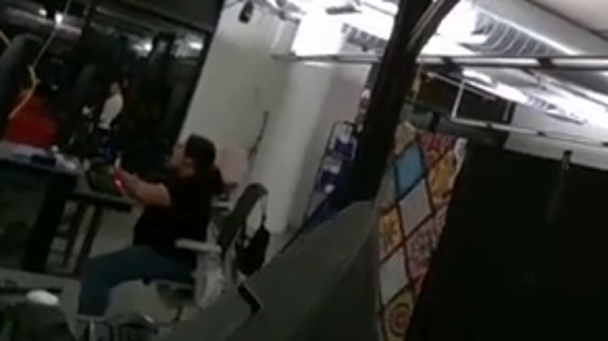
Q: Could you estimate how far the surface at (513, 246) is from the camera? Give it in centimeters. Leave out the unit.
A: 335.0
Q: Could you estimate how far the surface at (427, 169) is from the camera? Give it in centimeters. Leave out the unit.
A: 422.0
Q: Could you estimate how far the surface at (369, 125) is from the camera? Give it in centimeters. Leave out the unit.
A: 86.2
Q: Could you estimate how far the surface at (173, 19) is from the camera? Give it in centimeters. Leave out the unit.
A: 561.9
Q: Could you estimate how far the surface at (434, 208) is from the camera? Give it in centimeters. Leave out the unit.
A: 400.5
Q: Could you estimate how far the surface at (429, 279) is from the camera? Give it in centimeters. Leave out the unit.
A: 388.1
